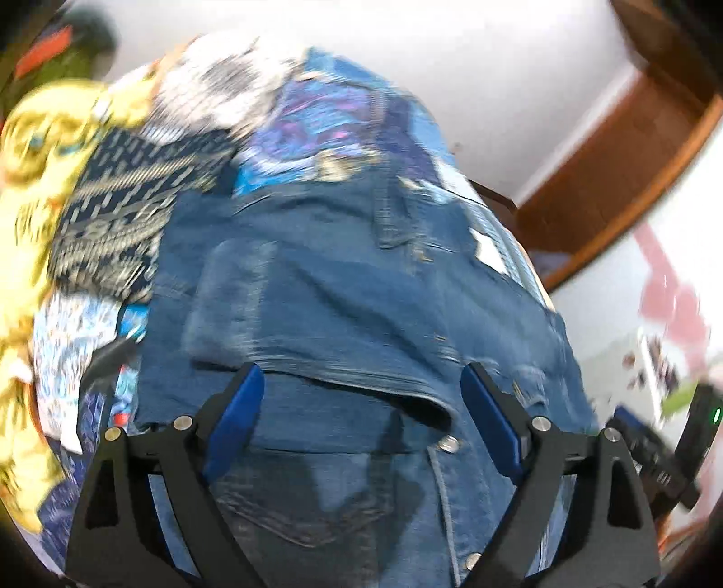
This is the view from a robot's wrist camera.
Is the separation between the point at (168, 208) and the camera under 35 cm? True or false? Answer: true
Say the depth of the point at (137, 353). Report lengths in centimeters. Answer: 17.3
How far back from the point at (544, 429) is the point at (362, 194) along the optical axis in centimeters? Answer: 21.7
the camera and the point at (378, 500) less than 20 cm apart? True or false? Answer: true
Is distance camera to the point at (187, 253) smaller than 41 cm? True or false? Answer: true
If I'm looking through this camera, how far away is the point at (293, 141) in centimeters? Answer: 38.0
